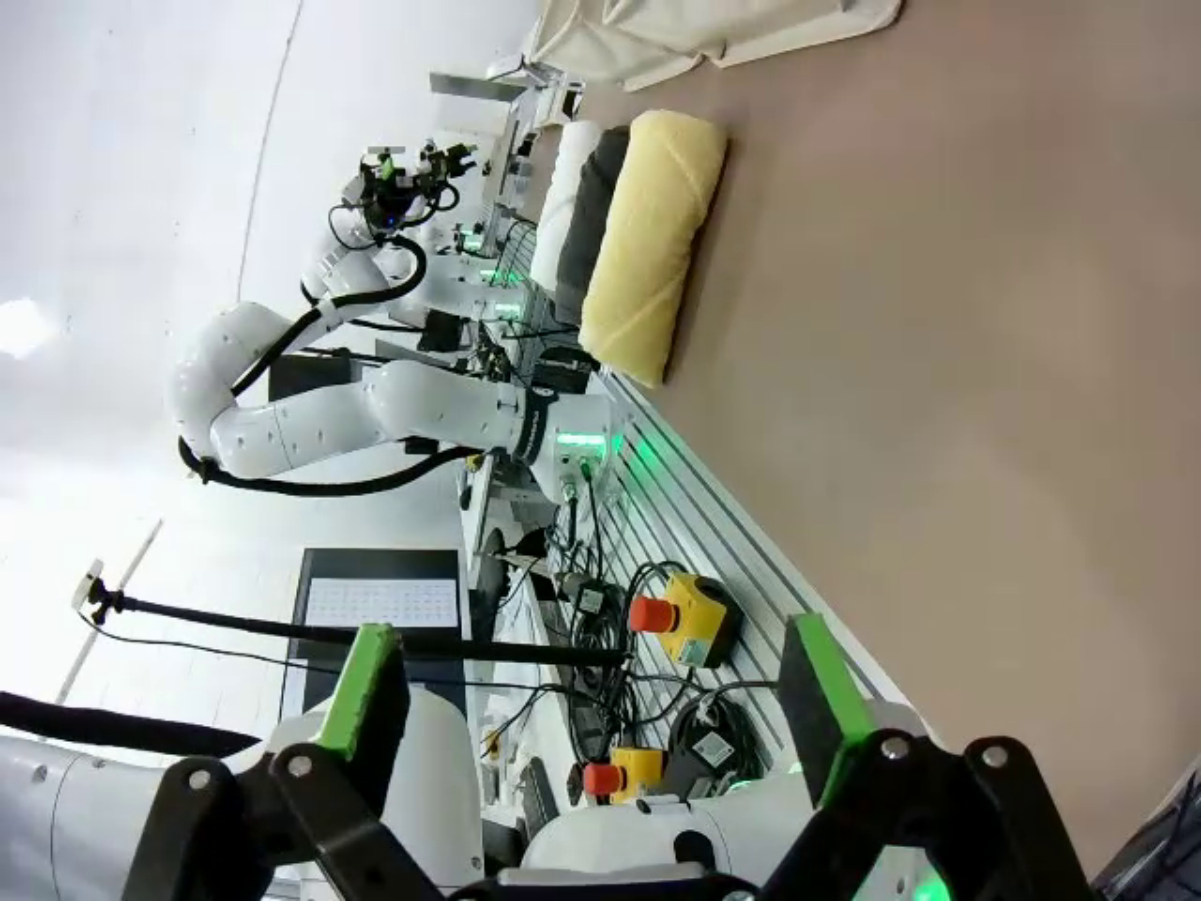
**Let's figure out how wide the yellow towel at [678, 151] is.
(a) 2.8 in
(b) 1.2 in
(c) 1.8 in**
(a) 2.8 in

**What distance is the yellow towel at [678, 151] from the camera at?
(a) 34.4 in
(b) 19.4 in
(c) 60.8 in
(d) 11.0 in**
(b) 19.4 in

